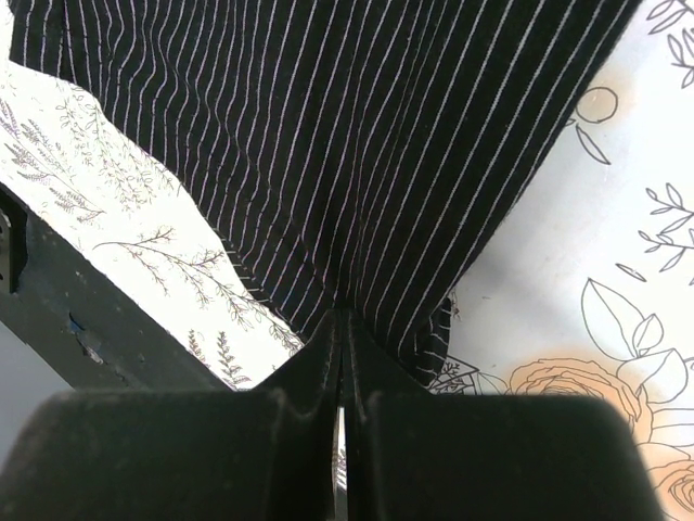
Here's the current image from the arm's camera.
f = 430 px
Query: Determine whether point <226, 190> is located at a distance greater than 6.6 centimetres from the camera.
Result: yes
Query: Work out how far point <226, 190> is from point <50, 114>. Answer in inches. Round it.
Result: 4 inches
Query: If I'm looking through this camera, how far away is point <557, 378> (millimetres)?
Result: 127 millimetres
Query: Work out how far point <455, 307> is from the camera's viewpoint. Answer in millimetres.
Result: 134 millimetres
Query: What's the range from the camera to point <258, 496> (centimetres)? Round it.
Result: 3 centimetres
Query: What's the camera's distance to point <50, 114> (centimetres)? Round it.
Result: 19 centimetres
